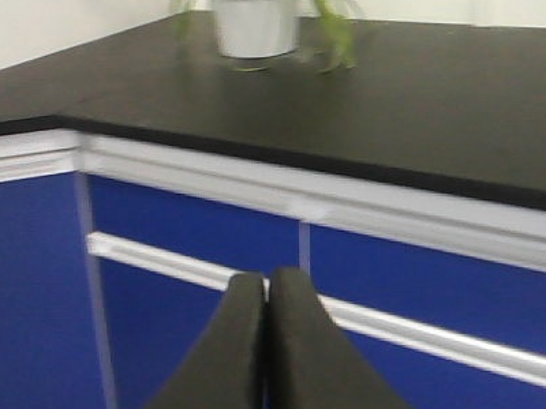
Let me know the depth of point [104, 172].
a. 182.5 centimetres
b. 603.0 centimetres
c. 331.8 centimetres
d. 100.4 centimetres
d. 100.4 centimetres
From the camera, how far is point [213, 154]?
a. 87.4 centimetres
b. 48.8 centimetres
a. 87.4 centimetres
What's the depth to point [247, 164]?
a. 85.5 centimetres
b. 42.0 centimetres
a. 85.5 centimetres
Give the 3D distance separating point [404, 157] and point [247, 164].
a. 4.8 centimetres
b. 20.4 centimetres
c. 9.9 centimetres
b. 20.4 centimetres
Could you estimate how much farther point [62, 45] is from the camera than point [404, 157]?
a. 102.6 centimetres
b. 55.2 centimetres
b. 55.2 centimetres
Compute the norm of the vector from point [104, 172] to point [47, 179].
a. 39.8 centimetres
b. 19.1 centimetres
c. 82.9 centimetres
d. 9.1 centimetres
d. 9.1 centimetres
